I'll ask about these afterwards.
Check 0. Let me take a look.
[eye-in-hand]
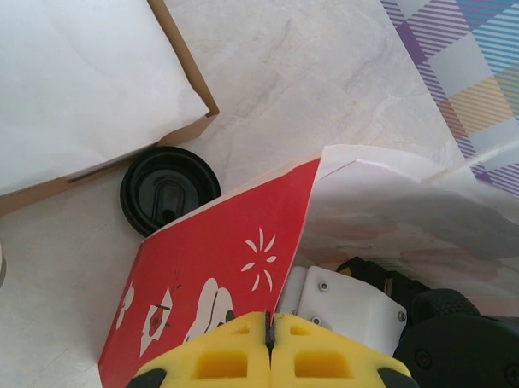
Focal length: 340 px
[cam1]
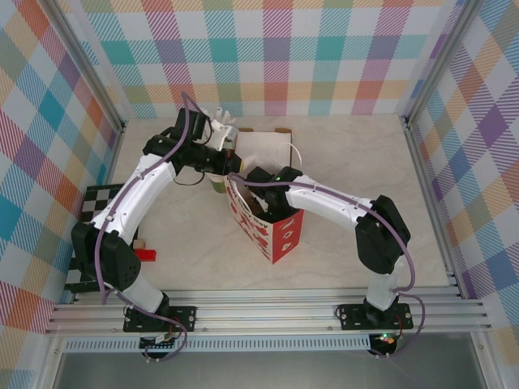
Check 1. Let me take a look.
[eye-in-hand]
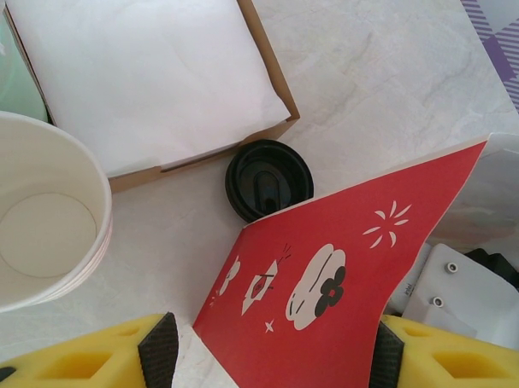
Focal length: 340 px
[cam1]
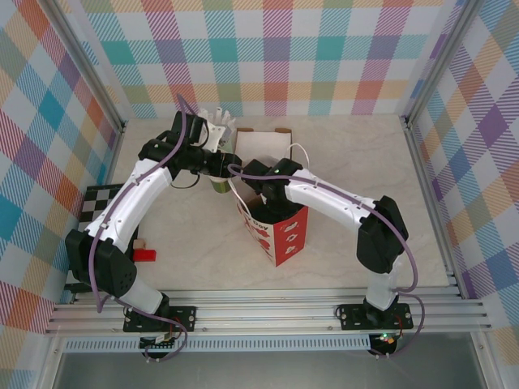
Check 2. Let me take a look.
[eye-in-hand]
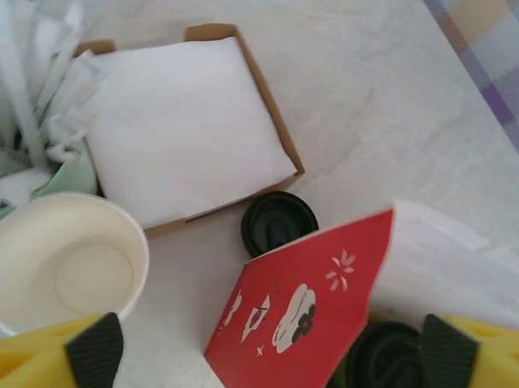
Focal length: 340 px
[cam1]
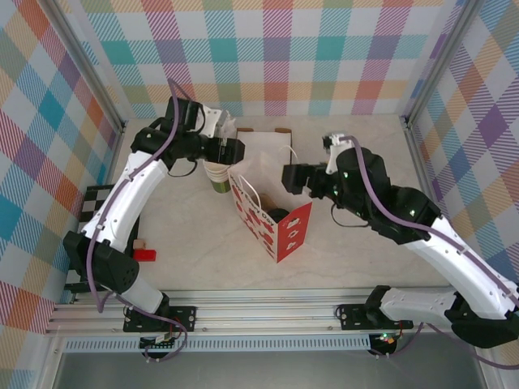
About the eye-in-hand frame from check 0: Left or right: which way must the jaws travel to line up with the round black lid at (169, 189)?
Looks like left.
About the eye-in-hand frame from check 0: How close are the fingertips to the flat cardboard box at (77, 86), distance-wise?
The fingertips are 275 mm from the flat cardboard box at (77, 86).
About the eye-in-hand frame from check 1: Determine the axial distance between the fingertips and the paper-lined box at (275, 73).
295 mm forward.
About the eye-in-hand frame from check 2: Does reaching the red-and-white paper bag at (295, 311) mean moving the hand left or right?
Looks like right.
